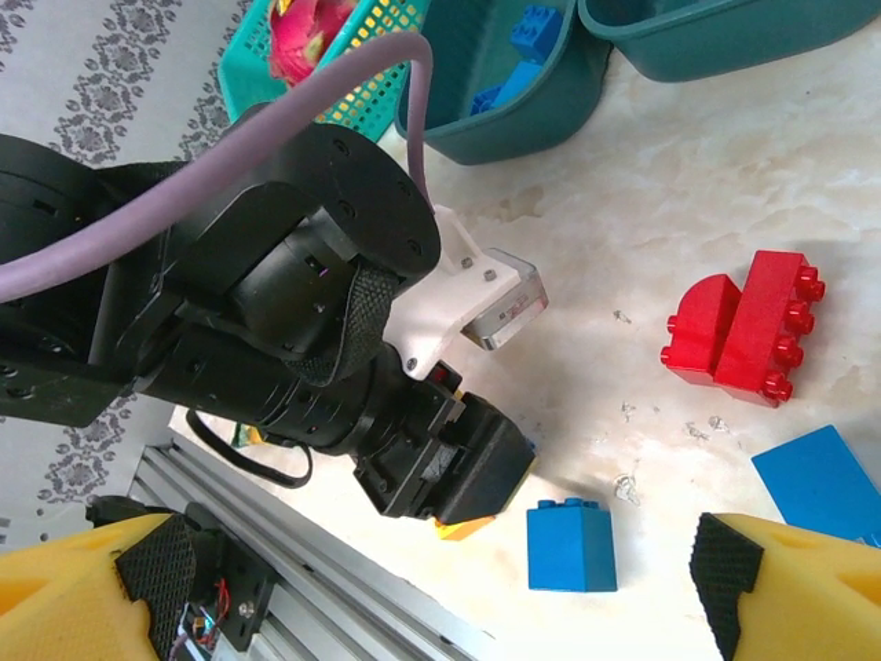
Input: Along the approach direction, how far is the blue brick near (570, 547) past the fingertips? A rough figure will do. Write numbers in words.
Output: Twelve centimetres
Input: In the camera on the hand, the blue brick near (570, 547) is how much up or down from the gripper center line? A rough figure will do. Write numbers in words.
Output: Down by thirteen centimetres
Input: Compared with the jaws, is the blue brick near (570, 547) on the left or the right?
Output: Right
